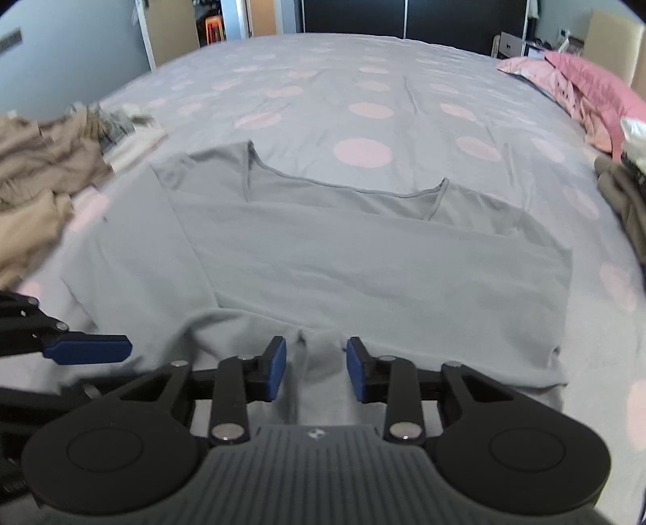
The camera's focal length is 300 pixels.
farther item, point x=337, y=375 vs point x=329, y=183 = point x=329, y=183
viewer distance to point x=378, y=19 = 161.0 centimeters
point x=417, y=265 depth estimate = 23.2 centimeters
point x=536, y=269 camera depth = 22.2 centimeters
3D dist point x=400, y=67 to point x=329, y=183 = 60.6 centimeters
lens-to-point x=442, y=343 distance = 18.9 centimeters
